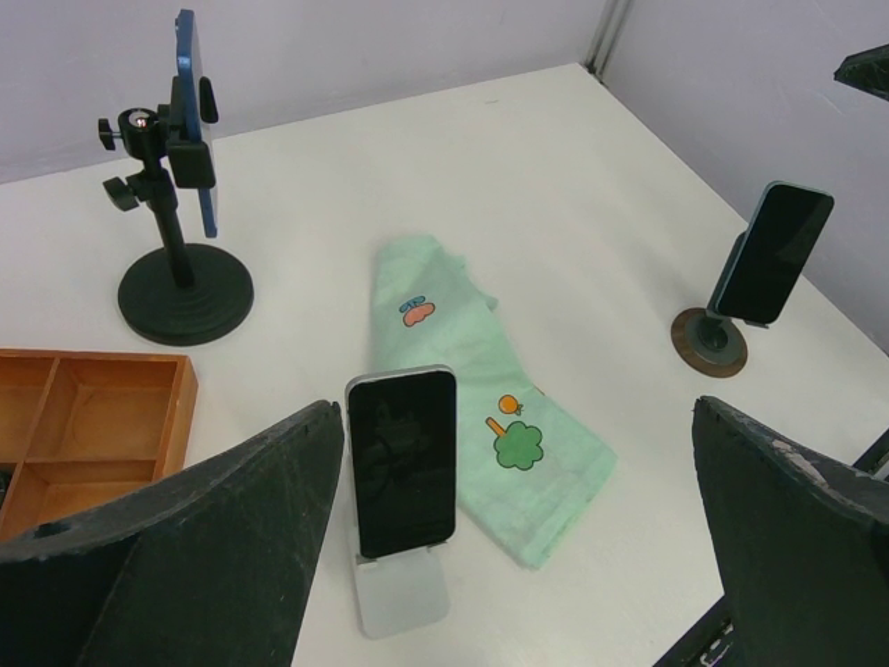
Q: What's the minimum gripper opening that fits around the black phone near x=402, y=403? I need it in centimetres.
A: Looks like 6.7 centimetres.
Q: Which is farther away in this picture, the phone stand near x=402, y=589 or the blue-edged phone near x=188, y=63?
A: It would be the phone stand.
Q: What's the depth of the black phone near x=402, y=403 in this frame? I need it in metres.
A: 0.377 metres.
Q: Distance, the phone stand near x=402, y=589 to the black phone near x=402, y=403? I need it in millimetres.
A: My estimate is 178 millimetres.
